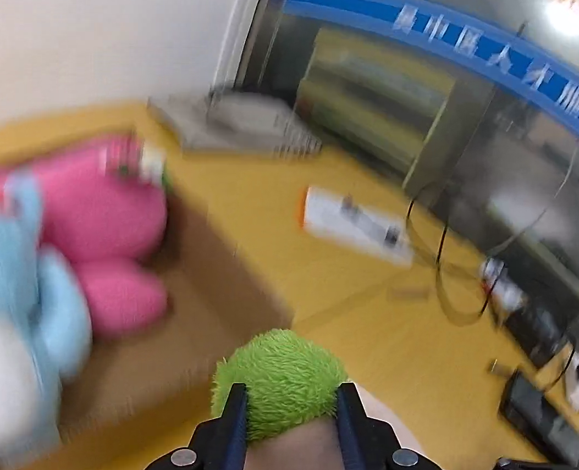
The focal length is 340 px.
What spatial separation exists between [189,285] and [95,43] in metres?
0.738

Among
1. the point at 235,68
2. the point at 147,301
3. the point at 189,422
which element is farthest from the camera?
the point at 235,68

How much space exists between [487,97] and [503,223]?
26.4cm

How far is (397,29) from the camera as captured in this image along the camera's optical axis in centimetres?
65.0

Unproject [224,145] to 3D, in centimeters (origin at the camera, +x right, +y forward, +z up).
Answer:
(-12.0, 61.9, 17.2)

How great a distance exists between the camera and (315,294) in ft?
1.210

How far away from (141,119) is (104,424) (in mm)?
743

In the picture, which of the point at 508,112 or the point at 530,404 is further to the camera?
the point at 508,112

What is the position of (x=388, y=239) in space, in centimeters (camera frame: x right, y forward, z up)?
(15.6, 52.3, -0.4)

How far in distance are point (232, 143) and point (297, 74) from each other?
0.402 meters

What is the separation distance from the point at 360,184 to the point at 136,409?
2.062 ft

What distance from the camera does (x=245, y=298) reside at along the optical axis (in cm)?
25.9

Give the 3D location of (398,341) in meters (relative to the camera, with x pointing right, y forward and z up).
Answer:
(0.120, 0.343, -0.113)

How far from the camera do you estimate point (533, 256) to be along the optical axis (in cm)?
56.2

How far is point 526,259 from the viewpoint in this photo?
57.5 cm

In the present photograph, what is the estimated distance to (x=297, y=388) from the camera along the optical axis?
9.4cm

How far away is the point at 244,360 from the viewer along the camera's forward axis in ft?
0.347

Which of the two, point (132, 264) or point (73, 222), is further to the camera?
point (132, 264)

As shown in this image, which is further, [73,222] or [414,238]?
[414,238]

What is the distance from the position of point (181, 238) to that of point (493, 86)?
63.7cm

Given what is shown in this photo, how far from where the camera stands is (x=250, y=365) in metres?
0.103

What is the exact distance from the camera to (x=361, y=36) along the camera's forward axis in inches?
28.35

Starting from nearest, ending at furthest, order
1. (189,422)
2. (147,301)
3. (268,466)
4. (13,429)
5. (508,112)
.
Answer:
(268,466)
(13,429)
(189,422)
(147,301)
(508,112)
